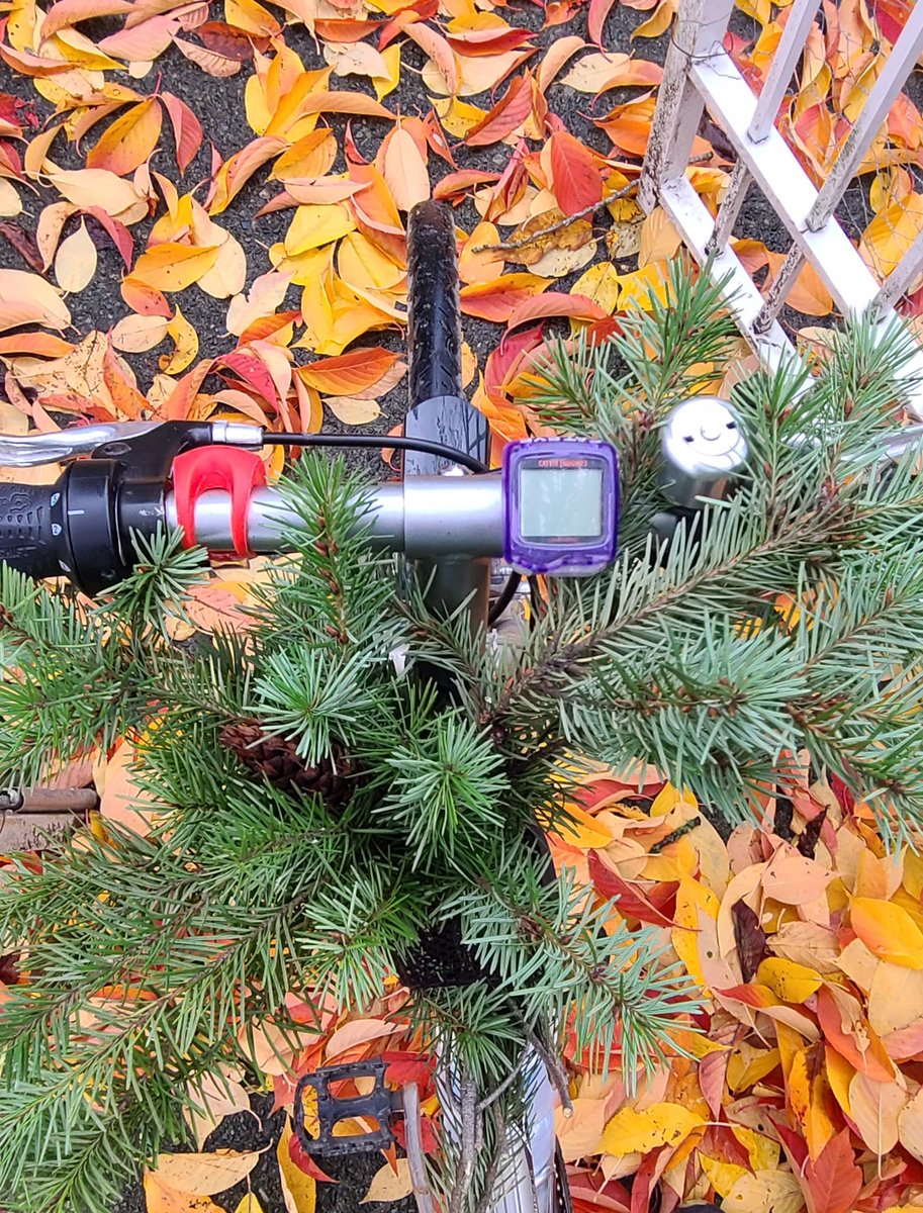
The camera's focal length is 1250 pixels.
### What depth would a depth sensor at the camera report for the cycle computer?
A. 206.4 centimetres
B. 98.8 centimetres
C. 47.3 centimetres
C. 47.3 centimetres

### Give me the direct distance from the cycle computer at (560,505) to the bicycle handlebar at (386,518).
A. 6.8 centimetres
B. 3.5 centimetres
A. 6.8 centimetres

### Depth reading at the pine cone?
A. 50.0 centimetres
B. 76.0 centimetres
A. 50.0 centimetres

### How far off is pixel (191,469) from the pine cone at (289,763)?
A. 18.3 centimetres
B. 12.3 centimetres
B. 12.3 centimetres

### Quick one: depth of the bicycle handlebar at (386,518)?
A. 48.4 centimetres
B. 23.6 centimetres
A. 48.4 centimetres

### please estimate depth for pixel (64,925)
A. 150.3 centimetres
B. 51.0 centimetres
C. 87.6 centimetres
B. 51.0 centimetres

